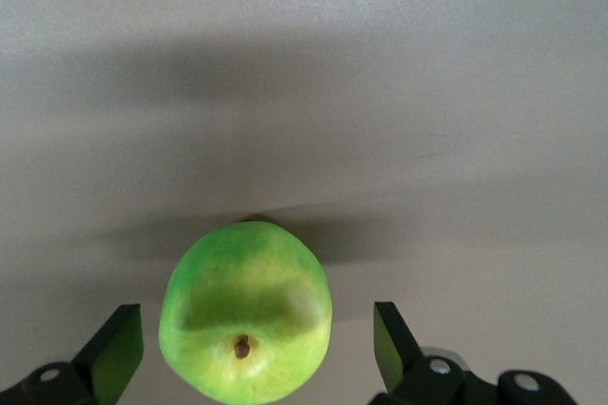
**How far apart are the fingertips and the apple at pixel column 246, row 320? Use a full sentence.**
Measured at the fingertips, my distance to the apple at pixel column 246, row 320 is 0.7 cm.

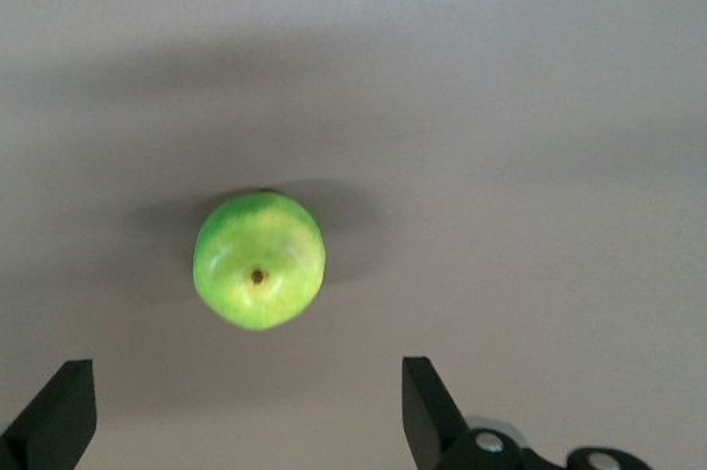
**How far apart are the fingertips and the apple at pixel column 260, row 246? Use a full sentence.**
Measured at the fingertips, my distance to the apple at pixel column 260, row 246 is 13.5 cm.

